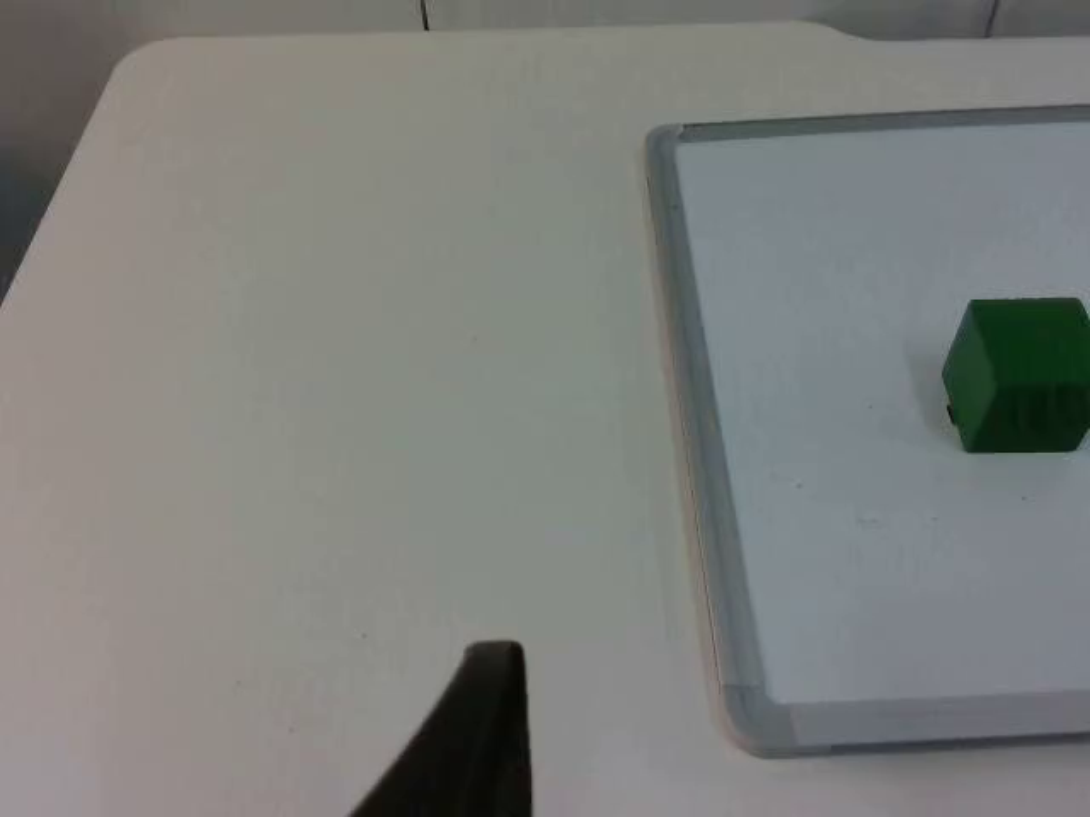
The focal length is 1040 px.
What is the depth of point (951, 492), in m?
0.46
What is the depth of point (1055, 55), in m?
0.69
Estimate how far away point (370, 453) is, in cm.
48.5
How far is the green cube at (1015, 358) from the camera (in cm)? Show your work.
Physical size ≈ 6.7 cm
Edge pixels: (1015, 298), (1015, 451)
Apparent size = 451 - 298 = 153 px
Depth = focal length · physical size / apparent size = 1040 · 6.7 / 153 = 45.5 cm
